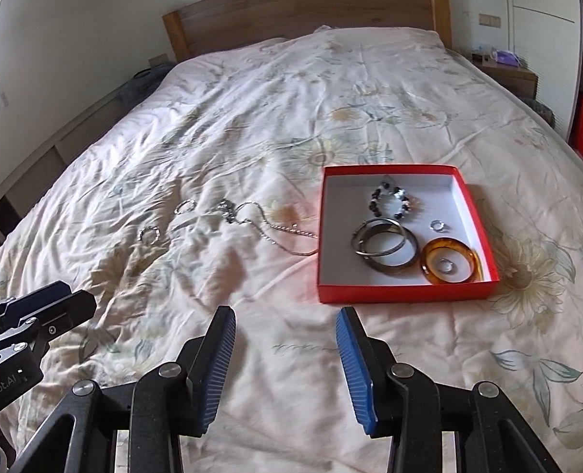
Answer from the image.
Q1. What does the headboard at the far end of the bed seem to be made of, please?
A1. Its brown frame seems to be made of wood.

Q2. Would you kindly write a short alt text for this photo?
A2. Robot gripper fingers reach over a floral bedspread where jewellery lies in and beside an open red-edged box.

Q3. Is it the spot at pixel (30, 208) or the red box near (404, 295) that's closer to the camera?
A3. the red box near (404, 295)

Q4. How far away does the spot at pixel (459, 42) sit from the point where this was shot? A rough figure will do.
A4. approx. 1428 mm

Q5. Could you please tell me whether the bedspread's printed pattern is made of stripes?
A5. No, it's a floral pattern.

